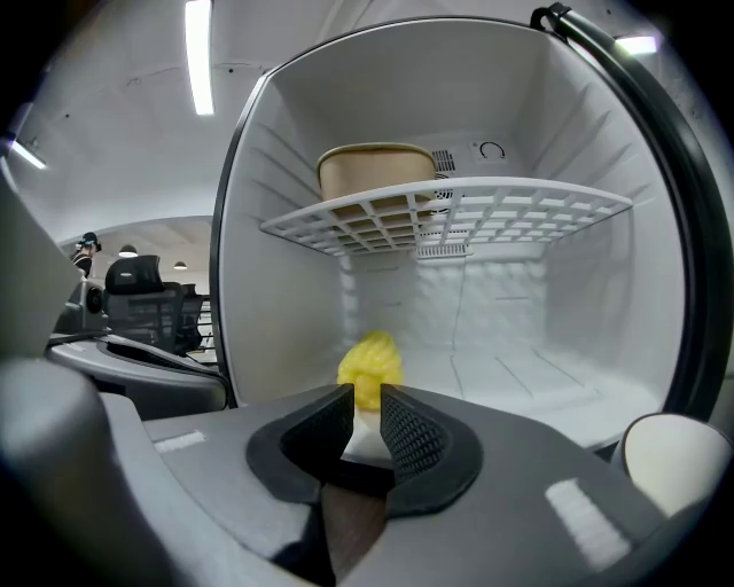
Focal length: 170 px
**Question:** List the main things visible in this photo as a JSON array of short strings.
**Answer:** ["open refrigerator", "white grid shelf", "tan container", "crumpled-looking yellow object", "black gripper jaws", "white cup-like object", "black office chair", "ceiling lights", "person"]

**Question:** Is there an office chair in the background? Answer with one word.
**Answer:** Yes

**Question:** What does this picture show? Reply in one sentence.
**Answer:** A gripper with black jaws is in front of an open, mostly empty refrigerator, with a yellow object at the jaws and a tan container on the shelf above.

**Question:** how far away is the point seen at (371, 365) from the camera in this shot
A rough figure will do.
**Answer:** 124 mm.

